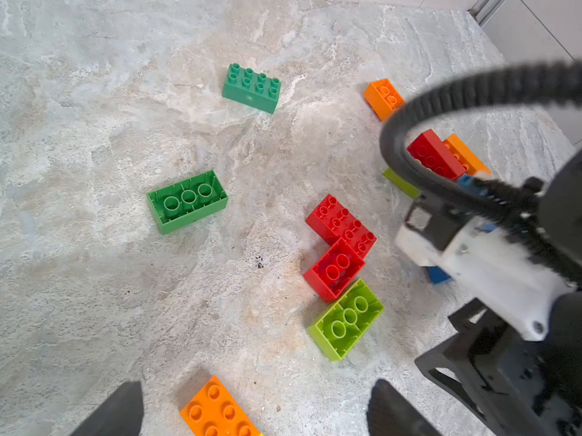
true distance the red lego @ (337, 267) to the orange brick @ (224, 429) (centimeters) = 14.7
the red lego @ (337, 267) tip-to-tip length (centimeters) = 5.1
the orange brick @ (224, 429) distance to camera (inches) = 7.9
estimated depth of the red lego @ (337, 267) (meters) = 0.268
